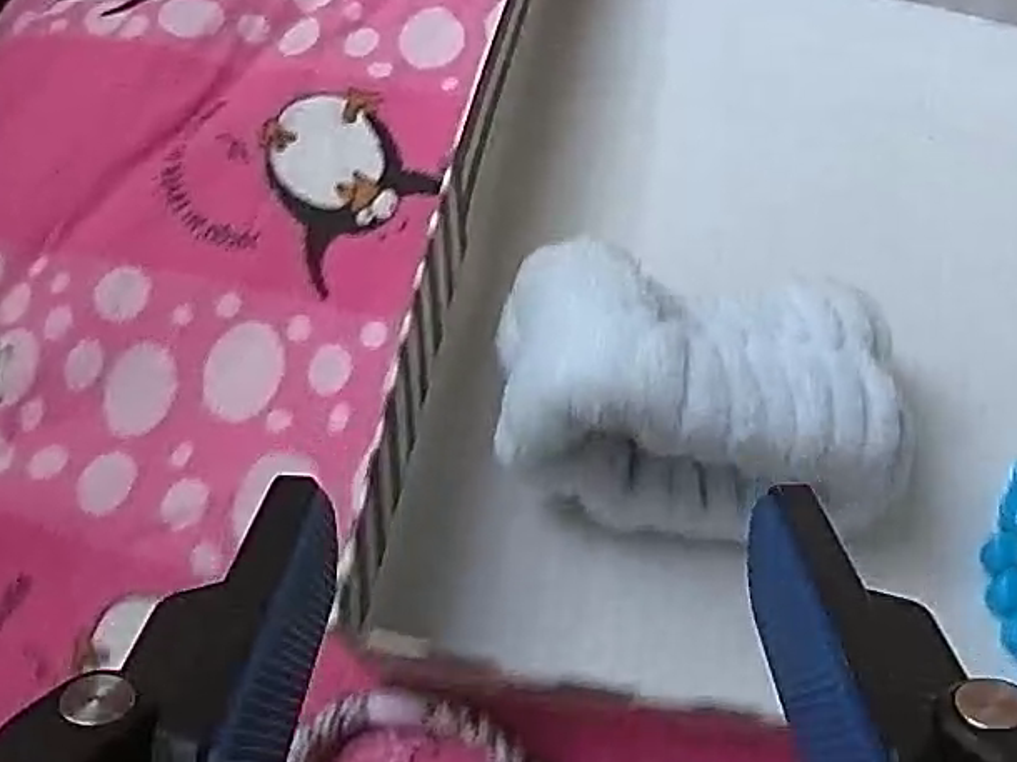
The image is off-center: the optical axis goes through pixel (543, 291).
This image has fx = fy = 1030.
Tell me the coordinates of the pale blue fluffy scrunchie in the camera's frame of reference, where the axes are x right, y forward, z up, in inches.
(1.1, 6.9, -0.7)
